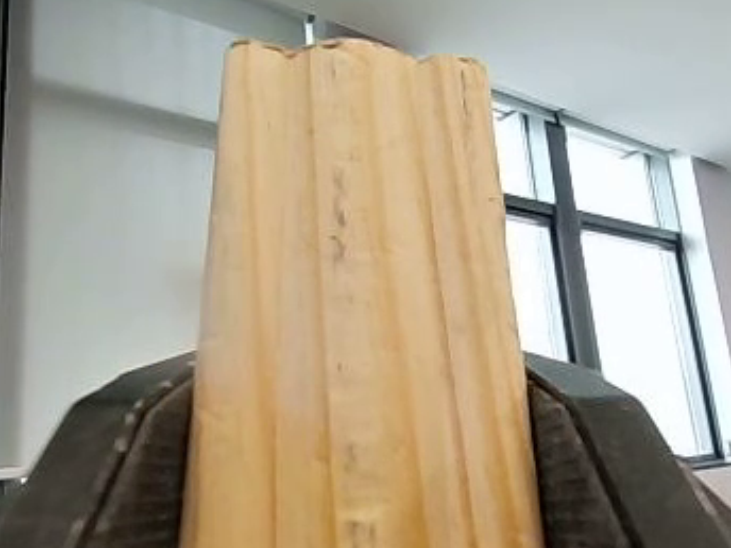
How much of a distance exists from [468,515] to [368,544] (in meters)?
0.012

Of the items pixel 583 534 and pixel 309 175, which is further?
pixel 309 175

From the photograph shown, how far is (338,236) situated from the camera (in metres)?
0.086

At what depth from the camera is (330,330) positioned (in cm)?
7.9

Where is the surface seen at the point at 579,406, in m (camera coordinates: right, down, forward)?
(0.023, 0.014, 0.069)

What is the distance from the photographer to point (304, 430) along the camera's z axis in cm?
7.2

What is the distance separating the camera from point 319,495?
69 mm

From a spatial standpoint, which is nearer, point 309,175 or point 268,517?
point 268,517

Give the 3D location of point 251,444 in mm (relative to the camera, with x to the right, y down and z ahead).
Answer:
(-13, 19, 71)

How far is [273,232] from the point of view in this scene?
87 millimetres

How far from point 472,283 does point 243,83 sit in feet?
0.155

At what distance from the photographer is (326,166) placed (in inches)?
3.62

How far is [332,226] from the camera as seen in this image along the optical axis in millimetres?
87

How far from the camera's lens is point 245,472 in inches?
2.74

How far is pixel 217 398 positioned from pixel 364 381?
0.057 ft

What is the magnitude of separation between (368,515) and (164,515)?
2.2 cm

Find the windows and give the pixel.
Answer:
(621, 345)
